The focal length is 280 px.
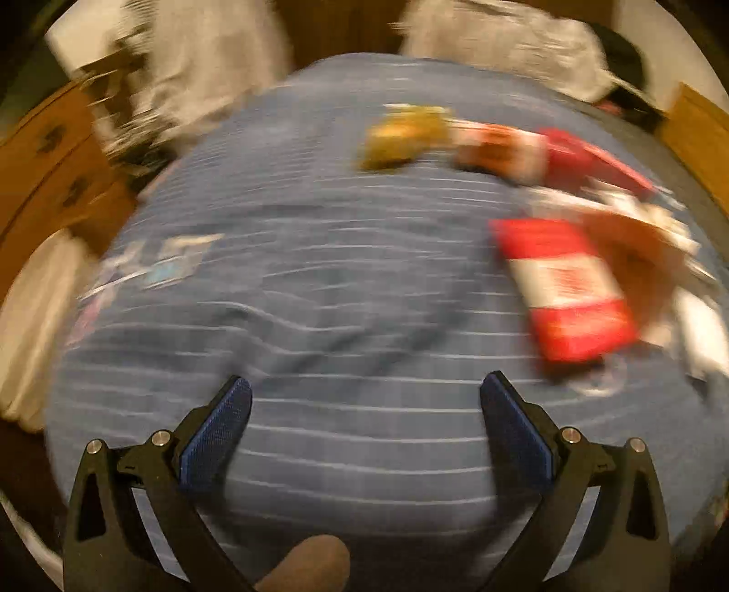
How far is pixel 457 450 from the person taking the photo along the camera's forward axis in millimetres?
92

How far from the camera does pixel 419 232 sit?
159 mm

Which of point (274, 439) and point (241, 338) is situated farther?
point (241, 338)

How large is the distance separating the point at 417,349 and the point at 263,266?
9.3 centimetres

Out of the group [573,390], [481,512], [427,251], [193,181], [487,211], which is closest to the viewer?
[481,512]

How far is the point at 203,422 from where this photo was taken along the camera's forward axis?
75 millimetres

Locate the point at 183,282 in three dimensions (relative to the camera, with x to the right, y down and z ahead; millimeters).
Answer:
(-111, -13, 142)

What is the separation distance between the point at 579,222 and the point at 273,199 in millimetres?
212

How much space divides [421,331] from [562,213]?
145mm

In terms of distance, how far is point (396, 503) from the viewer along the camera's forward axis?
82 millimetres

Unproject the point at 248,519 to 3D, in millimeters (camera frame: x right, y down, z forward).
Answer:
(-46, 82, 76)

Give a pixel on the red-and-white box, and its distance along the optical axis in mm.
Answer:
(564, 287), 110 mm

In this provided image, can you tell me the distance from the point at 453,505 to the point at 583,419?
0.074m

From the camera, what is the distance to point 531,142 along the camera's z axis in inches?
7.07

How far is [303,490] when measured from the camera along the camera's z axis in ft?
0.276

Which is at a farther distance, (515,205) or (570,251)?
(515,205)

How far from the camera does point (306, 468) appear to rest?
0.089m

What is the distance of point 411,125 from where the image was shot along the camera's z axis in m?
0.201
